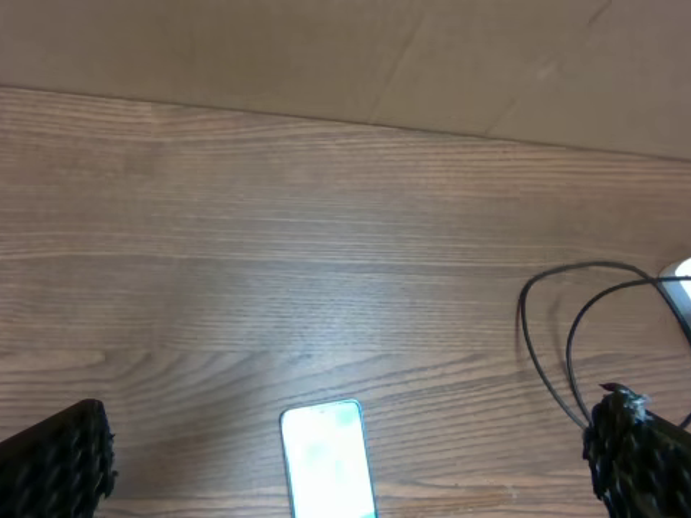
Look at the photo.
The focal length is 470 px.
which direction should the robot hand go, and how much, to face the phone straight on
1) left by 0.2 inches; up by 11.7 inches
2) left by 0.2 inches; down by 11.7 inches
2)
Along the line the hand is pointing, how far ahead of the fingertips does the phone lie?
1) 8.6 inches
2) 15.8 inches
1)
